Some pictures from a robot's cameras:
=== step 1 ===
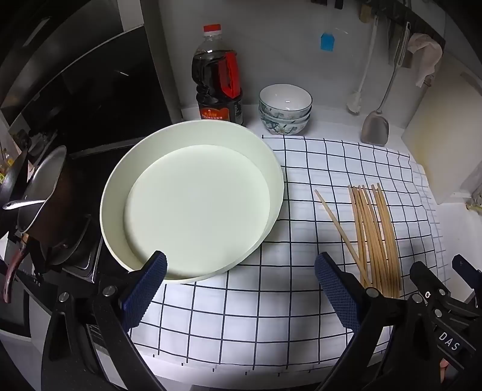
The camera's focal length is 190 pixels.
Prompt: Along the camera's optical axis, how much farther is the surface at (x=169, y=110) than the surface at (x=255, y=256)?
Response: 10.2 cm

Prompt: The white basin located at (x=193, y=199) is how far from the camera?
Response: 30.2 cm

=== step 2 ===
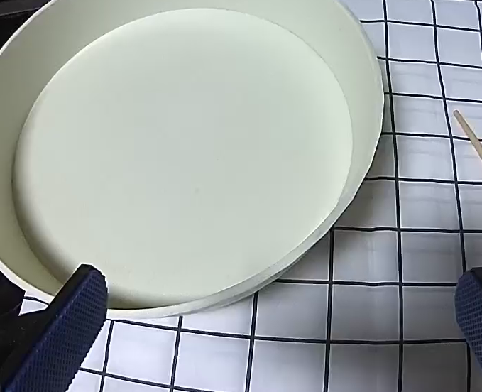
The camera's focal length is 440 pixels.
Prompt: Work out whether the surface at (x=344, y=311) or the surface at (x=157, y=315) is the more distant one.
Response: the surface at (x=344, y=311)

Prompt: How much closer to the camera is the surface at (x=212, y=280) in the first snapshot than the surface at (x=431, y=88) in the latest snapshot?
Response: 7.9 cm

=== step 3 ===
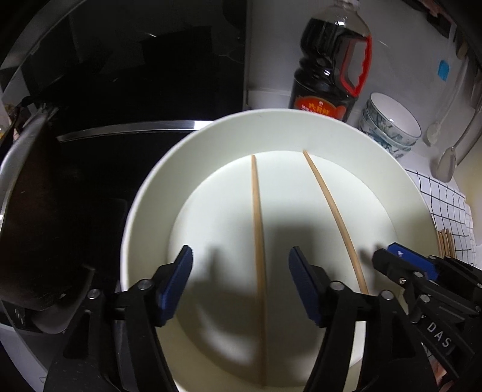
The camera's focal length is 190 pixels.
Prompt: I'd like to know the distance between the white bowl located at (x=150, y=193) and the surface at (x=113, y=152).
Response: 22.0 cm

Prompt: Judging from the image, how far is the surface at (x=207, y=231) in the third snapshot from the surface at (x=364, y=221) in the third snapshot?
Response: 17.4 cm

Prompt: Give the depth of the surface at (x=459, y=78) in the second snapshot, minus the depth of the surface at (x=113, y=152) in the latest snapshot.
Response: 7.0 cm

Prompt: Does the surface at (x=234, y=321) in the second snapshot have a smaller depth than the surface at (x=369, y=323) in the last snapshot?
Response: no

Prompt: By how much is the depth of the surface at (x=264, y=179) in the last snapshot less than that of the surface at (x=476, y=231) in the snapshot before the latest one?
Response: 7.5 cm

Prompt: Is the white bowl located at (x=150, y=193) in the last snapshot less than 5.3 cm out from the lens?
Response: no

